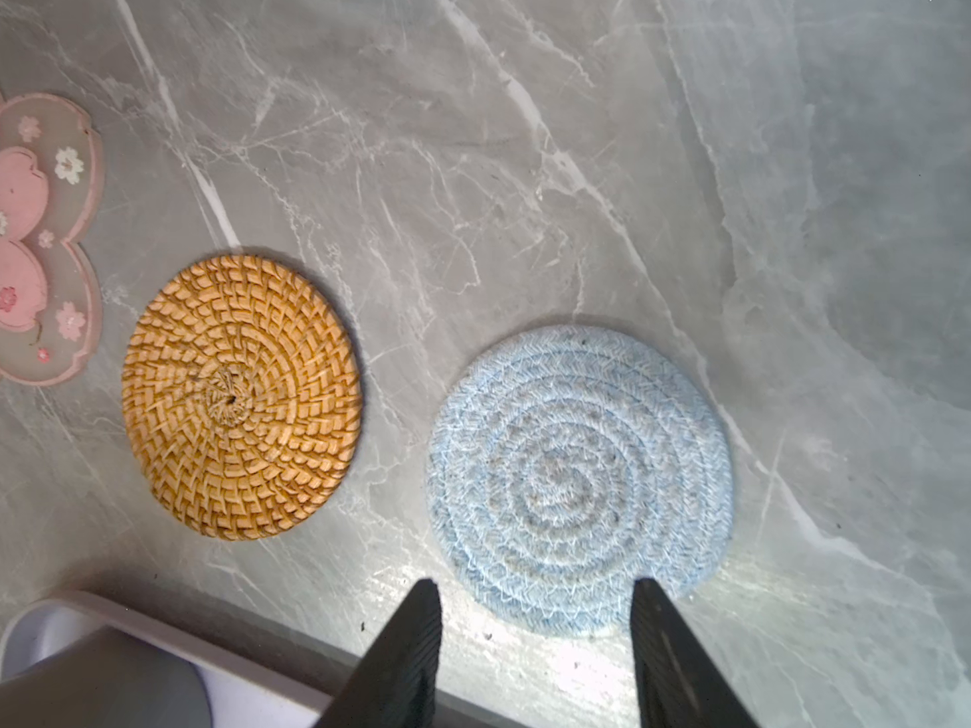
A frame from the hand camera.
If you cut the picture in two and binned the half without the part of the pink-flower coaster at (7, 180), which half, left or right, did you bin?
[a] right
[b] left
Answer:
[a]
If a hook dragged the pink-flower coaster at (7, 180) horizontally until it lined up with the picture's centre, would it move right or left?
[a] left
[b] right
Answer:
[b]
